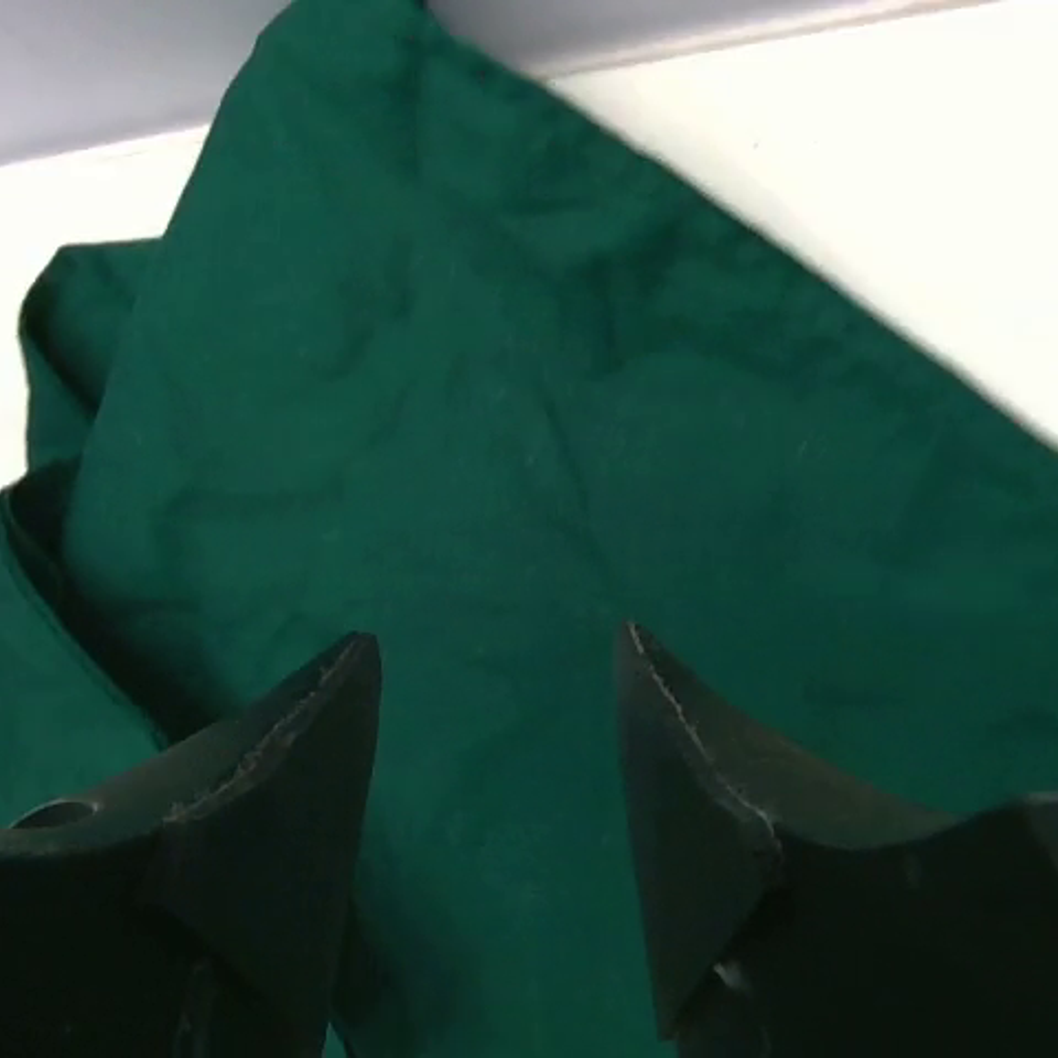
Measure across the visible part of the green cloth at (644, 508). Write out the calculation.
True span ≈ 25.2 cm
Edge pixels: (366, 926), (804, 269)
Apparent span = sqrt((804 - 366)^2 + (926 - 269)^2) = 790 px
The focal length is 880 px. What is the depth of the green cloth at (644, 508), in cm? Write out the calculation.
Depth = focal length * true span / apparent span = 880 * 25.2 / 790 = 28.1 cm
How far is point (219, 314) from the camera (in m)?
0.342
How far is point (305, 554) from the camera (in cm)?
32.3
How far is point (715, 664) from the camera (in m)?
0.265
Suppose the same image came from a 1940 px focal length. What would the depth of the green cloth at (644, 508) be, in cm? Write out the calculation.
Depth = focal length * true span / apparent span = 1940 * 25.2 / 790 = 61.9 cm
